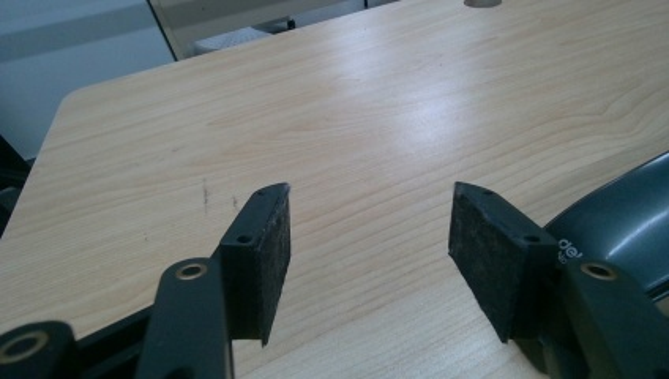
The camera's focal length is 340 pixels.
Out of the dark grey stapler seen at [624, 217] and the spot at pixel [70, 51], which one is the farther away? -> The spot at pixel [70, 51], by depth.
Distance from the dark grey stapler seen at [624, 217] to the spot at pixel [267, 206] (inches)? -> That's roughly 5.5 inches.
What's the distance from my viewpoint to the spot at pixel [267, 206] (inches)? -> Looks like 3.5 inches.
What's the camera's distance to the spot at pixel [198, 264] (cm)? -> About 7.0 centimeters from the camera.
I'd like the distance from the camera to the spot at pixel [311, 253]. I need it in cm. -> The depth is 21.0 centimeters.
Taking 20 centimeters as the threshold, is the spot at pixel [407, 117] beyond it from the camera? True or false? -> true
